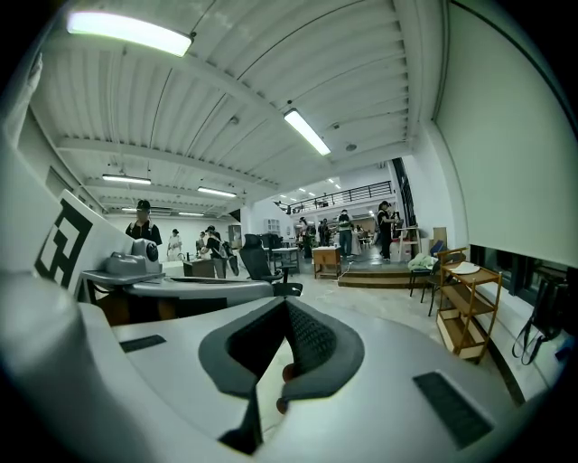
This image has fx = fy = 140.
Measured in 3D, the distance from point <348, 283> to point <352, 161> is 2.73 metres.
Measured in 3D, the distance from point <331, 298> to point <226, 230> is 4.75 metres.
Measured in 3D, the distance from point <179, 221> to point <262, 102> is 5.27 metres.
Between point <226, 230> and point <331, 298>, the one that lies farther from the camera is point <226, 230>.
